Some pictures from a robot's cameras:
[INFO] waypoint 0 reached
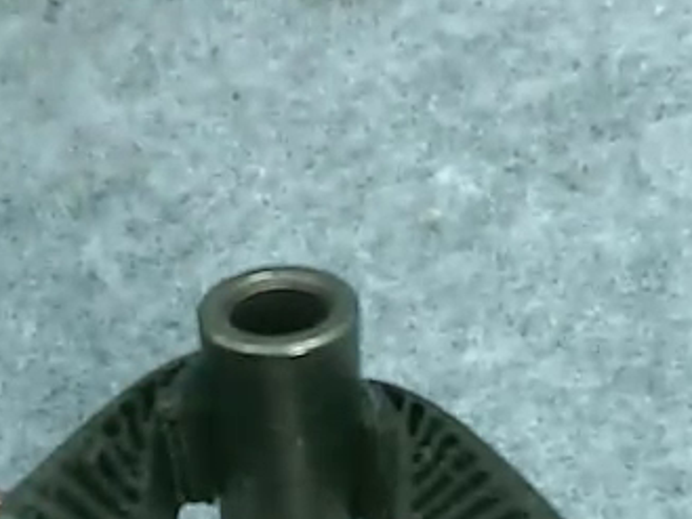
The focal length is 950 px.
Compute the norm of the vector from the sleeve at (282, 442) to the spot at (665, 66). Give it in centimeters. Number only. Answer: 9.8
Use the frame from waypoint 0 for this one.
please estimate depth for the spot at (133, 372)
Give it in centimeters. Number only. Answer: 16.9
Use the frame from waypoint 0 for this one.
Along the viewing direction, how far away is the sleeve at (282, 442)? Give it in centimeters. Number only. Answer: 10.7
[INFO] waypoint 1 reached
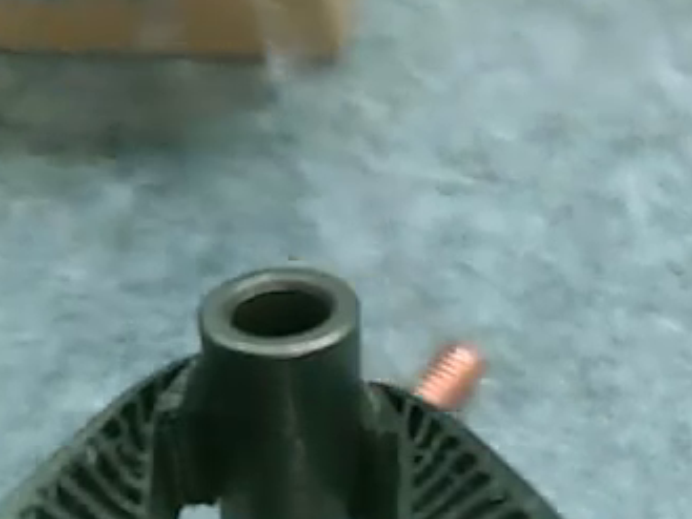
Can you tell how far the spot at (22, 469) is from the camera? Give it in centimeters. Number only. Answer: 19.1
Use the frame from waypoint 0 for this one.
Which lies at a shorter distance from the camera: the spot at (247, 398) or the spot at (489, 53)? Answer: spot at (247, 398)
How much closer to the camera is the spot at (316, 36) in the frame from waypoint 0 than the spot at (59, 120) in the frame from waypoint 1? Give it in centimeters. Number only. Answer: 5.0
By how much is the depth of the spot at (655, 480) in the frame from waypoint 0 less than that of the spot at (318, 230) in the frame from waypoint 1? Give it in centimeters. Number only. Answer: 4.2
